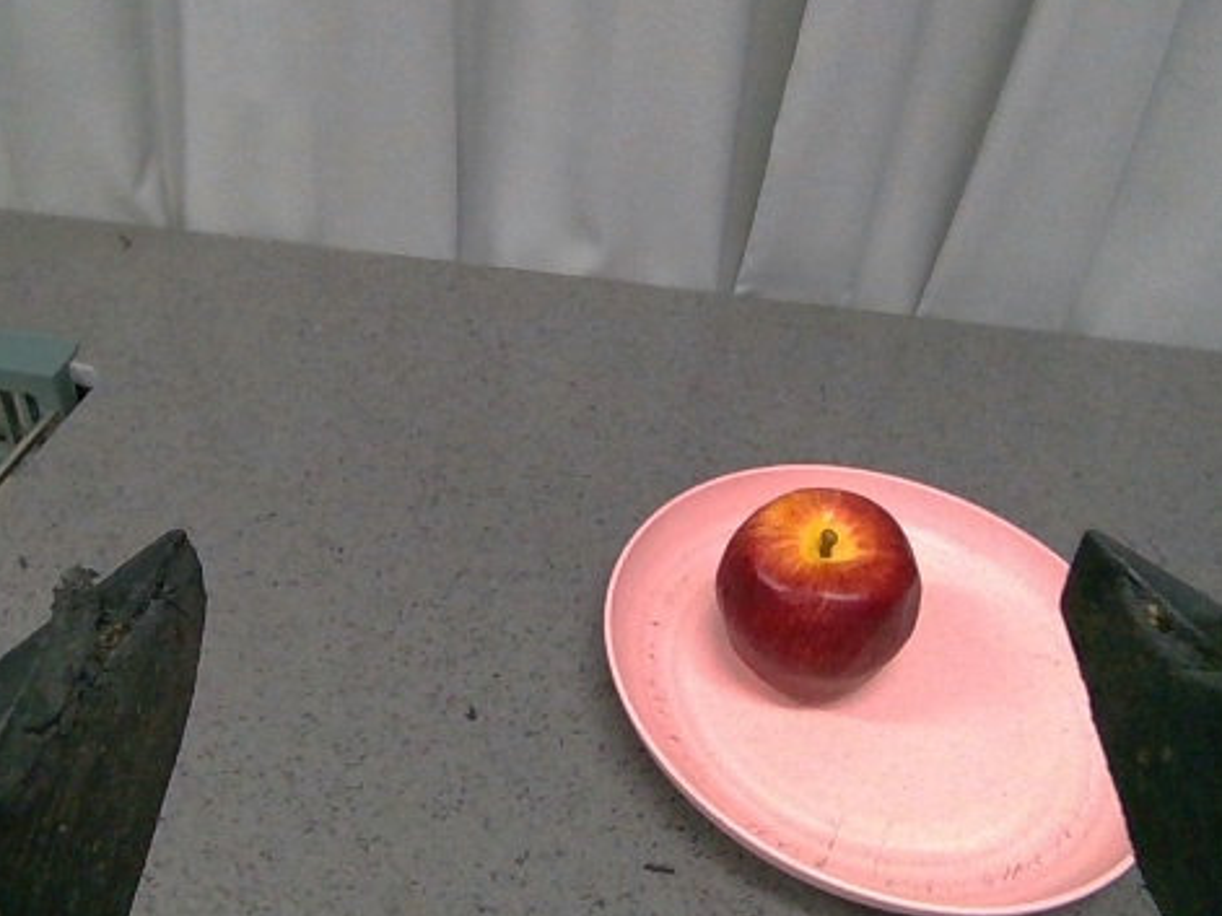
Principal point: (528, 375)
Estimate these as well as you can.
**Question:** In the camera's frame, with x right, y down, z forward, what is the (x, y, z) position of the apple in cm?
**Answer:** 11.1, 7.9, 39.8

